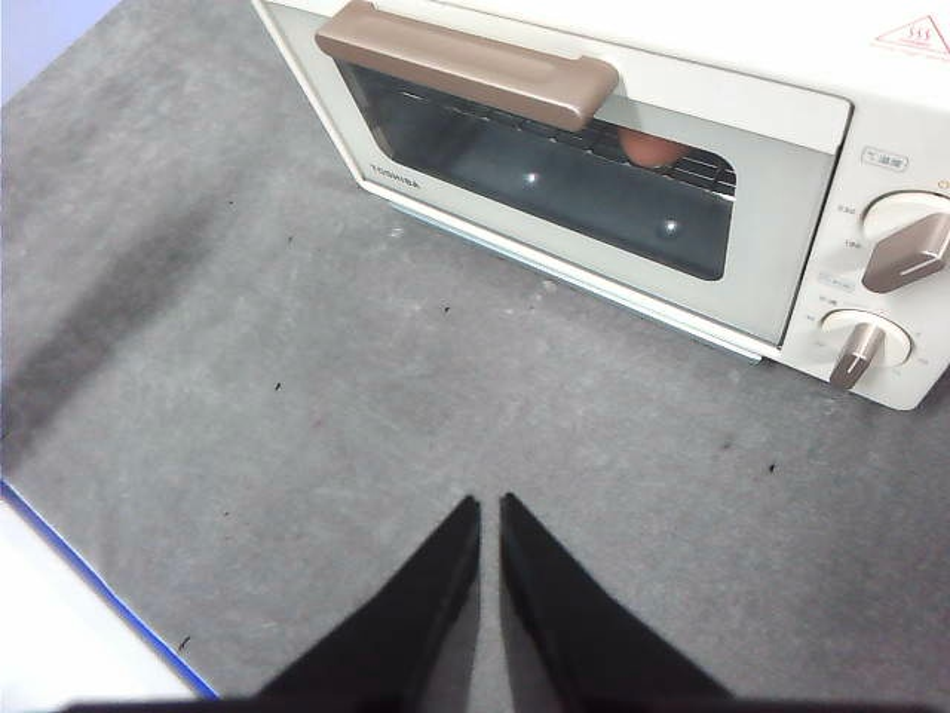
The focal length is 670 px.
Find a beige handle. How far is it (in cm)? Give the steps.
Pixel: (468, 61)
Endpoints: (457, 95), (472, 35)
Span in the image = √((472 - 457)² + (95 - 35)²) = 62 px
Actual span ≈ 2.5 cm
Depth = focal length × actual span / span in the image = 670 × 2.5 / 62 = 27.0 cm
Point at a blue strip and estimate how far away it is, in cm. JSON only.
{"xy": [104, 594], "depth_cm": 40.2}
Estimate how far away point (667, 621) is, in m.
0.328
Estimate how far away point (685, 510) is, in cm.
35.0
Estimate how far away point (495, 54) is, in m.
0.264
